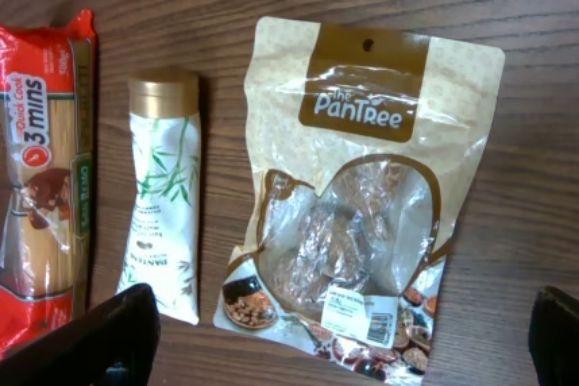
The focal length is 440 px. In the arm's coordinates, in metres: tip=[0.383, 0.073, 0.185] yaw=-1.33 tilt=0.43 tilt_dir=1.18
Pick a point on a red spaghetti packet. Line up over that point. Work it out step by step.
Red spaghetti packet: pixel (41, 57)
Spot straight below the gripper: (448, 156)
Offset right in the picture: about -0.304 m
Offset up in the picture: about 0.060 m
Picture right, in the arm's axes = (cos(yaw), sin(yaw)) = (cos(-1.33), sin(-1.33)) = (0.238, -0.971)
Picture up, in the arm's axes = (-sin(yaw), cos(yaw)) = (0.971, 0.238)
Move = offset right * picture right + offset up * picture up = -0.304 * (0.238, -0.971) + 0.060 * (0.971, 0.238) = (-0.014, 0.309) m
Goal = tip + move = (0.383, 0.073) + (-0.014, 0.309) = (0.369, 0.382) m
Distance to move = sqrt((-0.014)^2 + 0.309^2) = 0.309 m
Lined up to begin with (within 0.02 m)? 0.309 >= 0.02, so no
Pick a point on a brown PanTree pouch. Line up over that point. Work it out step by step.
Brown PanTree pouch: pixel (370, 99)
Spot straight below the gripper: (448, 156)
Offset right in the picture: about -0.046 m
Offset up in the picture: about 0.034 m
Picture right, in the arm's axes = (cos(yaw), sin(yaw)) = (cos(-1.33), sin(-1.33)) = (0.238, -0.971)
Picture up, in the arm's axes = (-sin(yaw), cos(yaw)) = (0.971, 0.238)
Move = offset right * picture right + offset up * picture up = -0.046 * (0.238, -0.971) + 0.034 * (0.971, 0.238) = (0.022, 0.053) m
Goal = tip + move = (0.383, 0.073) + (0.022, 0.053) = (0.405, 0.126) m
Distance to move = sqrt(0.022^2 + 0.053^2) = 0.057 m
Lined up to begin with (within 0.02 m)? 0.057 >= 0.02, so no
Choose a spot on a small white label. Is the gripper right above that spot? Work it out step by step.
Small white label: pixel (359, 317)
Spot straight below the gripper: (448, 156)
Offset right in the picture: about -0.049 m
Offset up in the picture: about -0.108 m
Picture right, in the arm's axes = (cos(yaw), sin(yaw)) = (cos(-1.33), sin(-1.33)) = (0.238, -0.971)
Picture up, in the arm's axes = (-sin(yaw), cos(yaw)) = (0.971, 0.238)
Move = offset right * picture right + offset up * picture up = -0.049 * (0.238, -0.971) + (-0.108) * (0.971, 0.238) = (-0.117, 0.022) m
Goal = tip + move = (0.383, 0.073) + (-0.117, 0.022) = (0.266, 0.095) m
Distance to move = sqrt((-0.117)^2 + 0.022^2) = 0.119 m
Lined up (within 0.02 m)? 0.119 >= 0.02, so no
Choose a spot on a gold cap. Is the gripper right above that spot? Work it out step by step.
Gold cap: pixel (163, 88)
Spot straight below the gripper: (448, 156)
Offset right in the picture: about -0.187 m
Offset up in the picture: about 0.039 m
Picture right, in the arm's axes = (cos(yaw), sin(yaw)) = (cos(-1.33), sin(-1.33)) = (0.238, -0.971)
Picture up, in the arm's axes = (-sin(yaw), cos(yaw)) = (0.971, 0.238)
Move = offset right * picture right + offset up * picture up = -0.187 * (0.238, -0.971) + 0.039 * (0.971, 0.238) = (-0.007, 0.191) m
Goal = tip + move = (0.383, 0.073) + (-0.007, 0.191) = (0.376, 0.264) m
Distance to move = sqrt((-0.007)^2 + 0.191^2) = 0.191 m
Lined up (within 0.02 m)? 0.191 >= 0.02, so no
